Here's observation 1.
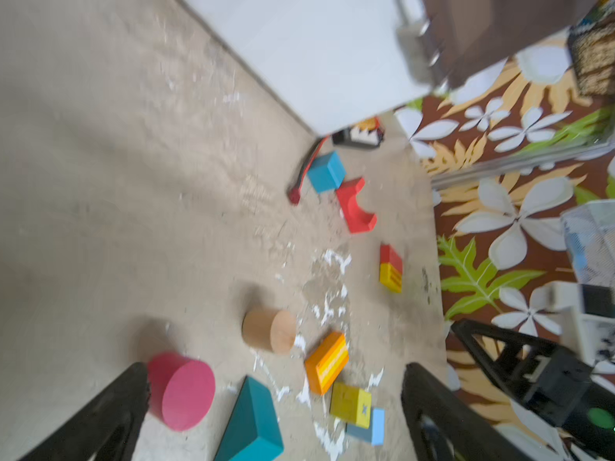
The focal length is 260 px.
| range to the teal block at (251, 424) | 166 millimetres |
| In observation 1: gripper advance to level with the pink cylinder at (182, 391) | 21 millimetres |
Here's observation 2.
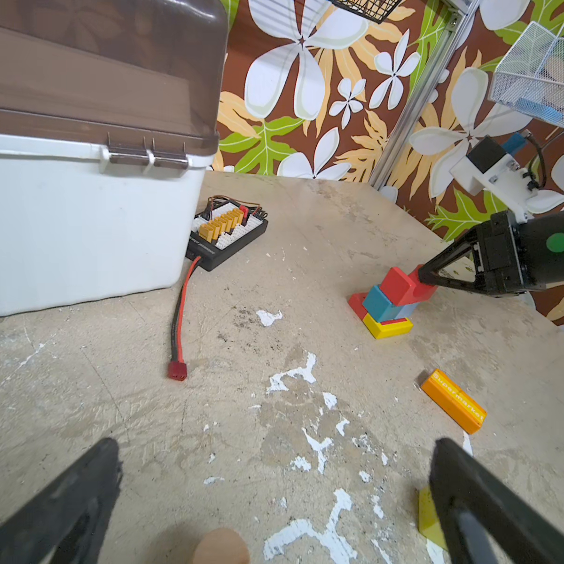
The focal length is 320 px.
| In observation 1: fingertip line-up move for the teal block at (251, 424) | Left: 14 millimetres; down: 90 millimetres |
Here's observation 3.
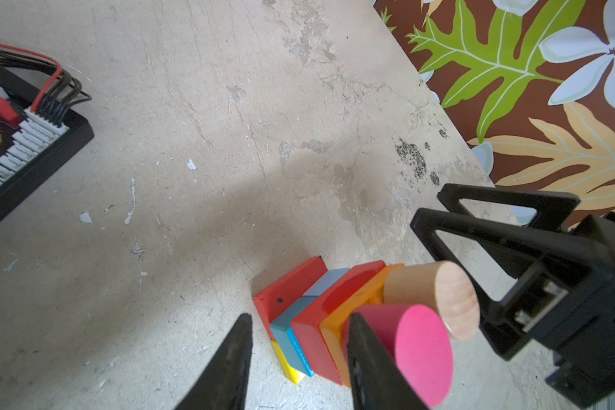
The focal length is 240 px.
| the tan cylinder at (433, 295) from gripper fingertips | 56 millimetres |
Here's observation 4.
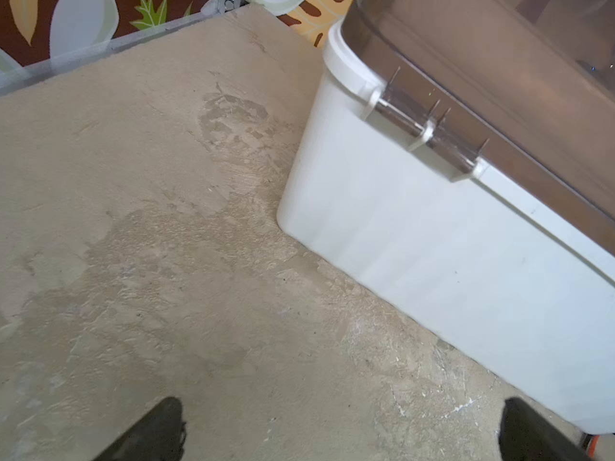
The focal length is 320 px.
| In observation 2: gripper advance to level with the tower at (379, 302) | 246 millimetres |
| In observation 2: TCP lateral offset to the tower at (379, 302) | Right: 123 millimetres |
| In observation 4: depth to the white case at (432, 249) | 190 millimetres |
